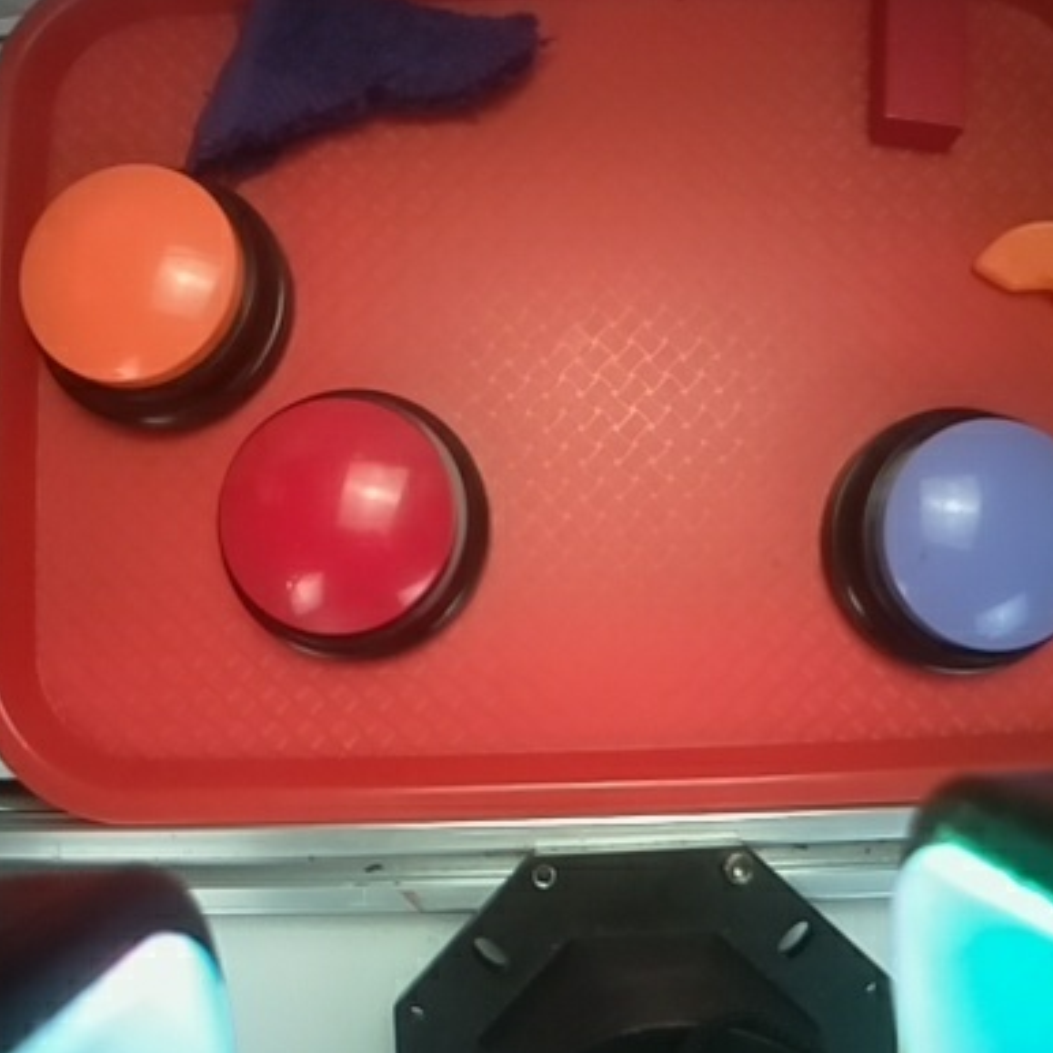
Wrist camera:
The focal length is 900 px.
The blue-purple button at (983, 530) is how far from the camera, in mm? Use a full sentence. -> Relative to the camera, the blue-purple button at (983, 530) sits at a depth of 266 mm.
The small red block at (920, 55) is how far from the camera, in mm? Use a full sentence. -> Relative to the camera, the small red block at (920, 55) sits at a depth of 300 mm.
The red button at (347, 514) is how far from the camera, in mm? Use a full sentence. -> Relative to the camera, the red button at (347, 514) sits at a depth of 257 mm.
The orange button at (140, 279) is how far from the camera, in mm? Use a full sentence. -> Relative to the camera, the orange button at (140, 279) sits at a depth of 266 mm.
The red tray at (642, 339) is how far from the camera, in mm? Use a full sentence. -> Relative to the camera, the red tray at (642, 339) sits at a depth of 302 mm.
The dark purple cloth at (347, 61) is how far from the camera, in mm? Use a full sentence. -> Relative to the camera, the dark purple cloth at (347, 61) sits at a depth of 289 mm.
